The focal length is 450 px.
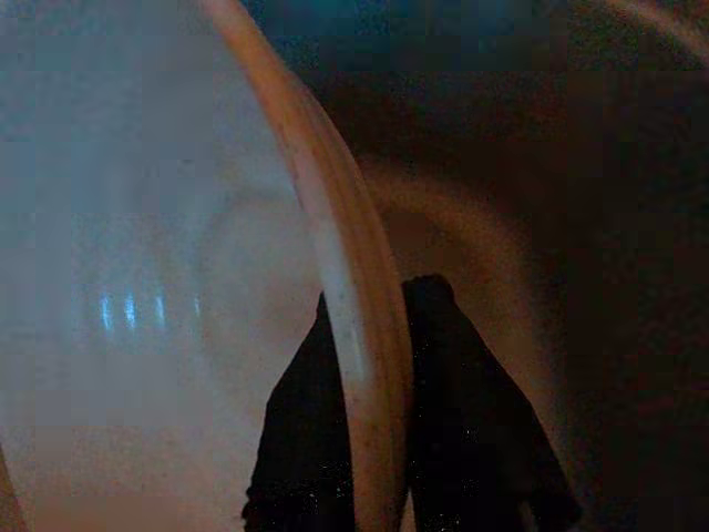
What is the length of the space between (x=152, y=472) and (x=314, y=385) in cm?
12.0

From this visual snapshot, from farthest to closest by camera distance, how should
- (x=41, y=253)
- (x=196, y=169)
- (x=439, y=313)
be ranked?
(x=41, y=253) > (x=196, y=169) > (x=439, y=313)

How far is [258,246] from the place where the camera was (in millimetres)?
125

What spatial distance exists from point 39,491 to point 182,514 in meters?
0.054

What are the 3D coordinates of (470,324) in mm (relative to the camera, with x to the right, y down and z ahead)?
(20, 11, 73)

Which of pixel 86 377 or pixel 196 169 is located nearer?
pixel 196 169

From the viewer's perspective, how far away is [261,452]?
0.198ft

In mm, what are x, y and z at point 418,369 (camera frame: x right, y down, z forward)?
(11, 18, 70)

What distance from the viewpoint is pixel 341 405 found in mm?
61

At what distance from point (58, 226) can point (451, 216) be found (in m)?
0.263

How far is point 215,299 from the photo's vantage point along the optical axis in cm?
14.2

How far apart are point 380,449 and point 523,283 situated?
0.875ft

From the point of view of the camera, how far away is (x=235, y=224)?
0.128 m

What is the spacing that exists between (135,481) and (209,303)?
0.069 meters

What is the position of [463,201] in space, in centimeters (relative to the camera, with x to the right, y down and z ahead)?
(8.7, -4.3, 33.2)

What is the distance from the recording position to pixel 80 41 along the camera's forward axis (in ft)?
0.356

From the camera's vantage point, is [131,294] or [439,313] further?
[131,294]

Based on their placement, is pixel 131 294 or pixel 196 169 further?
pixel 131 294

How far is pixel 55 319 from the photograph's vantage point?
156 millimetres

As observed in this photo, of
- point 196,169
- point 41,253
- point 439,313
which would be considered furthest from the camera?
point 41,253

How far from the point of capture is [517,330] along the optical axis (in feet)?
0.970

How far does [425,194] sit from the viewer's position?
13.70 inches

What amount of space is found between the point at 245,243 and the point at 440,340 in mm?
76
